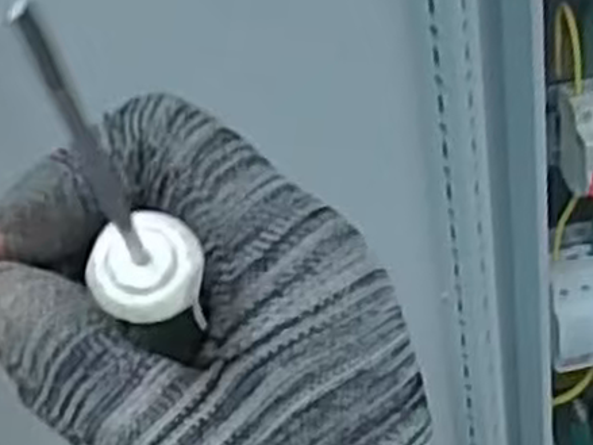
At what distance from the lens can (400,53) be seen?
1.647 ft

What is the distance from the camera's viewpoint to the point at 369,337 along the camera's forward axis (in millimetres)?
209

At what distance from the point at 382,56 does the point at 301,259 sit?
310 mm

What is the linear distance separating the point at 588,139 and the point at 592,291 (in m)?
0.144

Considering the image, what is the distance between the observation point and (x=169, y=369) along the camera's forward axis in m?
0.207

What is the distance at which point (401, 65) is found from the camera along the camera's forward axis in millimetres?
505

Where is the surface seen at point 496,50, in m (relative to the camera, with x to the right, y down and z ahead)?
(0.104, -0.089, 0.560)

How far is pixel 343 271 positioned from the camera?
210mm

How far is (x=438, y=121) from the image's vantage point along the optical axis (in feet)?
1.706

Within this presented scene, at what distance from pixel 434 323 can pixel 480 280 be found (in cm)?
3.9

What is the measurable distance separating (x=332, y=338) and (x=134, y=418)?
0.133 feet

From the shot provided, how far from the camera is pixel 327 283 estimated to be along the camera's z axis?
0.680 ft

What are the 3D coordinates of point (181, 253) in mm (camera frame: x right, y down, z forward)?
(-19, 5, 184)

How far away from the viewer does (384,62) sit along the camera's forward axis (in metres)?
0.504

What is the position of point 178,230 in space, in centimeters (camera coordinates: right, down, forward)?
(-2.0, 0.2, 18.5)

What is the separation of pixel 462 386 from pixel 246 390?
42.9cm

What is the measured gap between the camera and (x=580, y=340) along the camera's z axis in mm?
853
